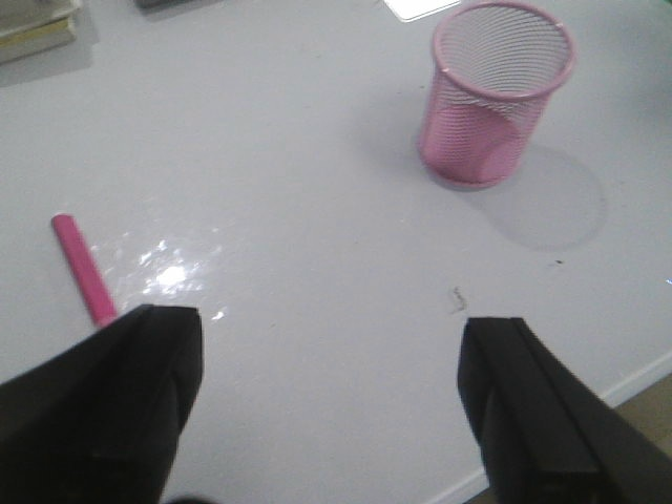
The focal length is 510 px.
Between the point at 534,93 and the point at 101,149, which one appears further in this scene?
the point at 101,149

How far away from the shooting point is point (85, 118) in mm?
438

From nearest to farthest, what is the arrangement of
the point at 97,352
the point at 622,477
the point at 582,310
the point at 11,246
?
the point at 622,477 → the point at 97,352 → the point at 582,310 → the point at 11,246

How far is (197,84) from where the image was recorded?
45.4 centimetres

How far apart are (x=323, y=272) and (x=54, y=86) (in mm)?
302

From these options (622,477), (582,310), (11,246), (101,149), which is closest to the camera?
(622,477)

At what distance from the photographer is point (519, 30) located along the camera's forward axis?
1.132ft

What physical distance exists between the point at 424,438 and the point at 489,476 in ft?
0.754

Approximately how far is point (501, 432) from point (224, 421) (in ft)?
0.852

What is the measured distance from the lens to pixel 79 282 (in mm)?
350

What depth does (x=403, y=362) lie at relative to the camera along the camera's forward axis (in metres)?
0.326

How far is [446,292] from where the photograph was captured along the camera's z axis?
13.76 inches

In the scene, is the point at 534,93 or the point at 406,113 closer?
the point at 534,93

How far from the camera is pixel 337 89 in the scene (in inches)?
17.59

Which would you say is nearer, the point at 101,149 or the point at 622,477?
the point at 622,477

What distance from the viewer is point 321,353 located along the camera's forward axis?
331mm

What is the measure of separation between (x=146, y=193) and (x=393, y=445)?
0.835 feet

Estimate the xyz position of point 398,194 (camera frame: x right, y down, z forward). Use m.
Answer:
(0.047, -0.026, 0.390)

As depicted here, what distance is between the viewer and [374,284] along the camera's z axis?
1.162 feet

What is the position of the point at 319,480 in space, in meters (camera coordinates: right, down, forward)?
(-0.010, 0.143, 0.294)

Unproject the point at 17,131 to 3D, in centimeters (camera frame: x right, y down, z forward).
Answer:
(-26.6, -8.1, 43.2)

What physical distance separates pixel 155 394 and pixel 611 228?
0.367m

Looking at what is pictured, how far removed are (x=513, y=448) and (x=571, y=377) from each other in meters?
0.019
